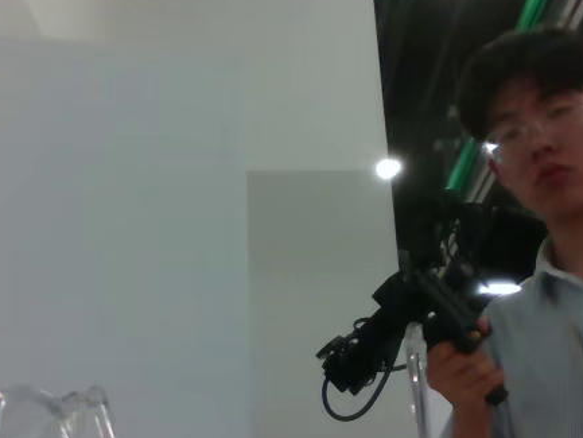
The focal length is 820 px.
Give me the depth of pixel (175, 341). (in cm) The camera is 88.7 centimetres from pixel (175, 341).
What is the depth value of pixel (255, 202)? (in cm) Looks like 222.9 centimetres.
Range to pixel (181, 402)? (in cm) 85.7 centimetres, roughly.
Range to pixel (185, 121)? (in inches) Looks like 39.9 inches.
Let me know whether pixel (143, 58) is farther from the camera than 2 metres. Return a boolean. False
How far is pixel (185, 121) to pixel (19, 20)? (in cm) Straight line: 68.3 centimetres.
